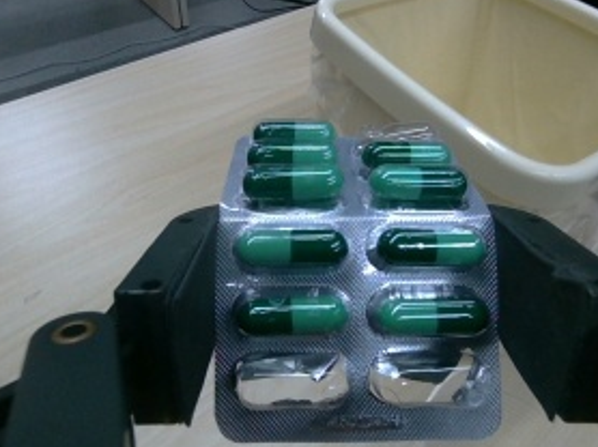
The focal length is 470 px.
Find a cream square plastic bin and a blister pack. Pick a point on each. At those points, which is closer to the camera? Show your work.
Cream square plastic bin: at (558, 95), depth ≈ 30.1 cm
Blister pack: at (358, 304), depth ≈ 8.6 cm
Depths: 8.6 < 30.1
Closer: blister pack
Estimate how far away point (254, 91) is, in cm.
43.9
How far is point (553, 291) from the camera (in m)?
0.074
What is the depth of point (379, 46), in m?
0.287
